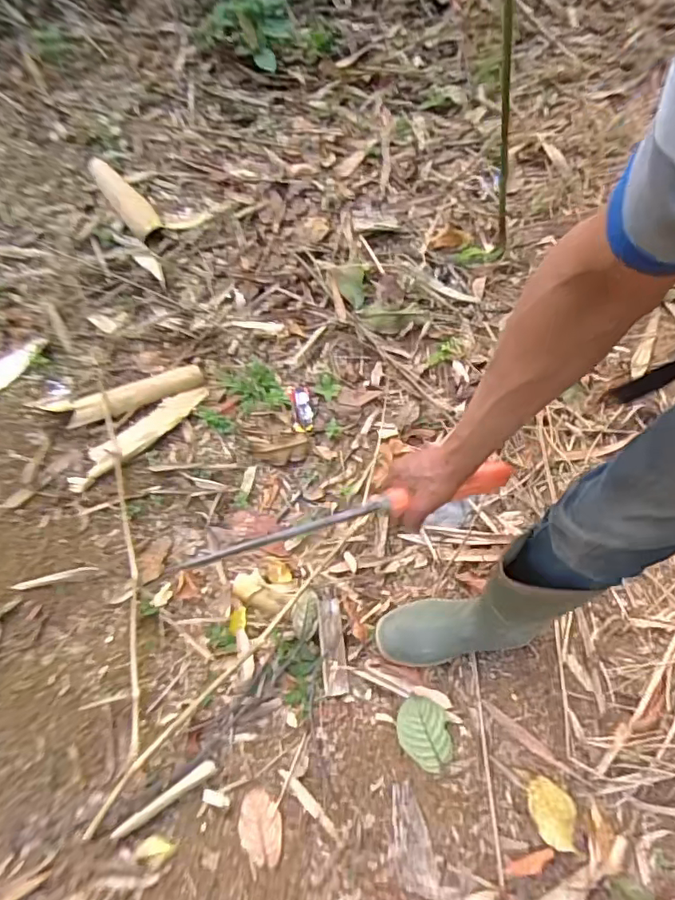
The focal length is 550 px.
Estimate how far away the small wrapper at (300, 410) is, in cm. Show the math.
Opposite edges: (298, 387), (305, 433)
Actual size ≈ 9.6 cm
Size in the image = √((305 − 298)² + (433 − 387)²) = 47 px
Distance = focal length × actual size ÷ size in the image = 550 × 9.6 ÷ 47 = 112.3 cm
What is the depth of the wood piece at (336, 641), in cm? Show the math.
Opposite edges: (326, 597), (337, 697)
Actual size ≈ 16.4 cm
Size in the image = √((337 − 326)² + (697 − 597)²) = 101 px
Distance = focal length × actual size ÷ size in the image = 550 × 16.4 ÷ 101 = 89.3 cm
